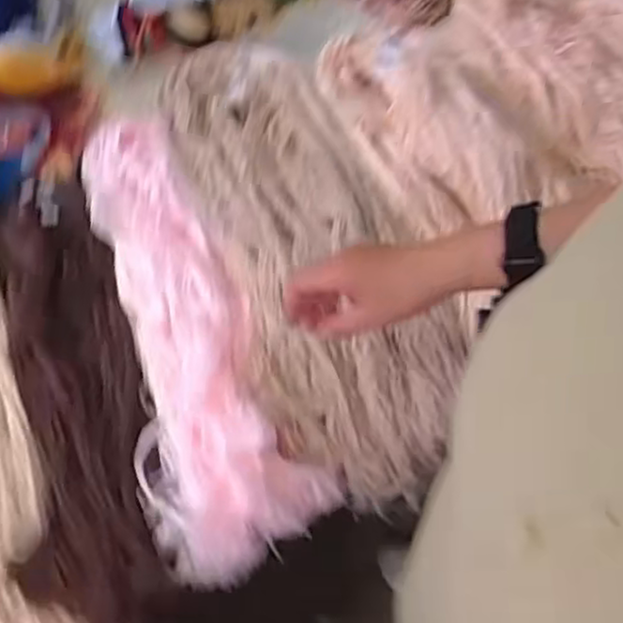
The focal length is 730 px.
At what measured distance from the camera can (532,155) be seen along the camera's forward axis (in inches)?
30.14

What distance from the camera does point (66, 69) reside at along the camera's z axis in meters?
0.936

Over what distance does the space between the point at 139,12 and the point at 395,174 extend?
405mm

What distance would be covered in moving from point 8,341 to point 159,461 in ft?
0.713

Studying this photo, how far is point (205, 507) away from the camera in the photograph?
26.09 inches

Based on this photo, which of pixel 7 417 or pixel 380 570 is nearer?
pixel 7 417

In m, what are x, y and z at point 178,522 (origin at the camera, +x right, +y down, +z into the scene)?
(-0.120, 0.191, 0.656)

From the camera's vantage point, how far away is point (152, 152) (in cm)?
84.0

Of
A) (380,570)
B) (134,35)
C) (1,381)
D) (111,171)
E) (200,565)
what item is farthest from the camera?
(380,570)

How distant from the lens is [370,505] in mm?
713

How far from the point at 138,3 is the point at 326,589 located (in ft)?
3.153

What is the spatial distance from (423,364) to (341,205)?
190 millimetres

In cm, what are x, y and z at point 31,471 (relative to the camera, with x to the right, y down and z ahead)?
(-27.0, 15.4, 70.2)

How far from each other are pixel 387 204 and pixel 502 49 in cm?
27.2

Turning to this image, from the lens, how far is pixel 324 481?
0.687 m

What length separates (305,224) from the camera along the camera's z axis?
782mm

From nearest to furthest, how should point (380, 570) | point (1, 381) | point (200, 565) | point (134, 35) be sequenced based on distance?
point (200, 565) < point (1, 381) < point (134, 35) < point (380, 570)

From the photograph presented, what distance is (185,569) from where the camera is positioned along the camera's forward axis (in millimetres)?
670

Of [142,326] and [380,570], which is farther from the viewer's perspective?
[380,570]

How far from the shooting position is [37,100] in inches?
35.28

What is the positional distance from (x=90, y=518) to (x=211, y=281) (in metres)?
0.268

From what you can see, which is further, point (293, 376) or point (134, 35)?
point (134, 35)

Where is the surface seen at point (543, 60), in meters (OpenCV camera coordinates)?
(0.278, -0.300, 0.873)
